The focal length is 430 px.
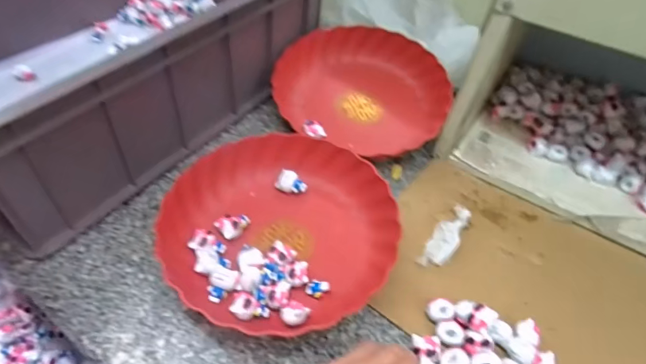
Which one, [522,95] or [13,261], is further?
[522,95]

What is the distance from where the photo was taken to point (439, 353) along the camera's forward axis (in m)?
0.395

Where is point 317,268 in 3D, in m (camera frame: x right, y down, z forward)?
(-0.006, 0.095, 0.464)

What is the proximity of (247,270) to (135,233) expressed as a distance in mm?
146

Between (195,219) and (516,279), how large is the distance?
362 mm

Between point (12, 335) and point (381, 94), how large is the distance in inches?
24.29

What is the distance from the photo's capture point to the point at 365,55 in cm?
67.3

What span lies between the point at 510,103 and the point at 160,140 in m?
0.498

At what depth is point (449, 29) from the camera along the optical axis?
639mm

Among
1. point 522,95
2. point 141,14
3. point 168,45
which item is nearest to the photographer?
point 168,45

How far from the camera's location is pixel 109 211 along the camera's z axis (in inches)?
19.12

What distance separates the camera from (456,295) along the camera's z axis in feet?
1.479

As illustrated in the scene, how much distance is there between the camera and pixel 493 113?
2.114ft

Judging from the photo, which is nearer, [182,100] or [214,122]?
[182,100]

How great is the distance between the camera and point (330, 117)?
62.0 centimetres

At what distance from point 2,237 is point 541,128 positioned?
27.23 inches

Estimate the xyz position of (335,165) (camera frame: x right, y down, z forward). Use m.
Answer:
(0.016, -0.021, 0.519)

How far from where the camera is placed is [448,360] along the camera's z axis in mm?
387

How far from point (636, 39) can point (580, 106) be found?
26.1 centimetres

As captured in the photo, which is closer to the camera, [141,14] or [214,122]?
[214,122]

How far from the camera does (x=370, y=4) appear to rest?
2.351 ft

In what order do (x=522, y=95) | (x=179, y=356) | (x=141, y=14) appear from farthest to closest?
(x=141, y=14), (x=522, y=95), (x=179, y=356)

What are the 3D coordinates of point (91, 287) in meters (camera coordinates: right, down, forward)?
(-0.234, 0.107, 0.432)
